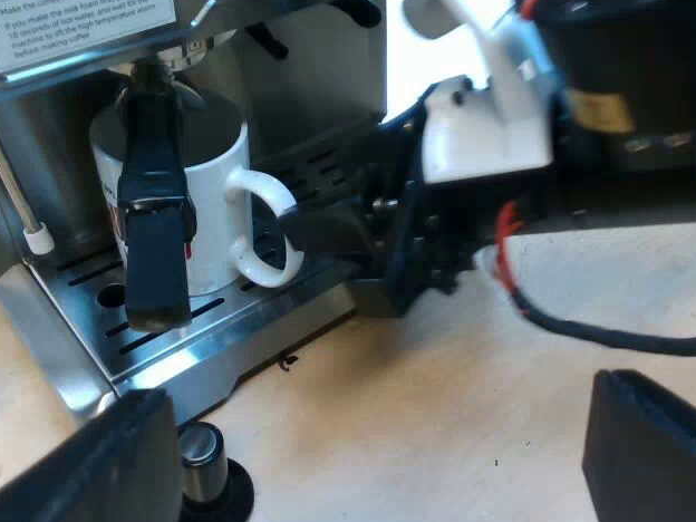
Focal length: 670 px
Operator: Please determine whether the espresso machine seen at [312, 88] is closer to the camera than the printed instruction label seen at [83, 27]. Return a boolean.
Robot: False
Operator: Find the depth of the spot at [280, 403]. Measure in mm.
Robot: Approx. 422 millimeters
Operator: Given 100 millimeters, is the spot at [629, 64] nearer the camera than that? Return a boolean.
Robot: False
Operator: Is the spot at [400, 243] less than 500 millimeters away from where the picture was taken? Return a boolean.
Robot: True
